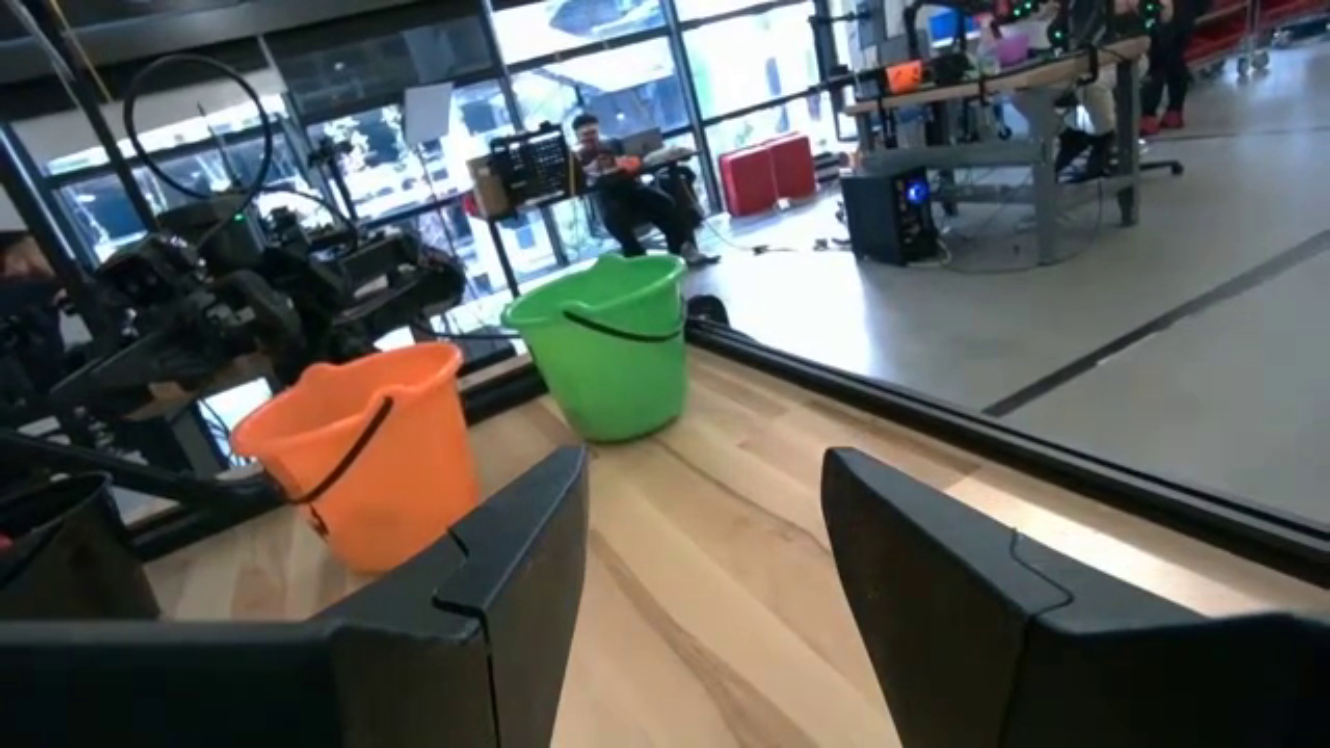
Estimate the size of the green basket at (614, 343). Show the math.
True size ≈ 13.2 cm
Opposite edges: (529, 349), (685, 346)
Size in the image = √((685 − 529)² + (349 − 346)²) = 156 px
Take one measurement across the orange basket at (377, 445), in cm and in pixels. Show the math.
True size ≈ 13.2 cm
Opposite edges: (302, 509), (456, 387)
Size in the image = √((456 − 302)² + (509 − 387)²) = 196 px
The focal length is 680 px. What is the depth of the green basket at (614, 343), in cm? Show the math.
Depth = focal length × true size ÷ size in the image = 680 × 13.2 ÷ 156 = 57.5 cm
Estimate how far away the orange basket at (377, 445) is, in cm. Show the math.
Depth = focal length × true size ÷ size in the image = 680 × 13.2 ÷ 196 = 45.8 cm
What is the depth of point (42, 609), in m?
0.45
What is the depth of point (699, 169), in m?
5.19
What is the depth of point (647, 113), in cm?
501.7
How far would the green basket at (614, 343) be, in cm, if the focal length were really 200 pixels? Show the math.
Depth = focal length × true size ÷ size in the image = 200 × 13.2 ÷ 156 = 16.9 cm
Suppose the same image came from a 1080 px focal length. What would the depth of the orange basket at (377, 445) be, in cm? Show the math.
Depth = focal length × true size ÷ size in the image = 1080 × 13.2 ÷ 196 = 72.7 cm
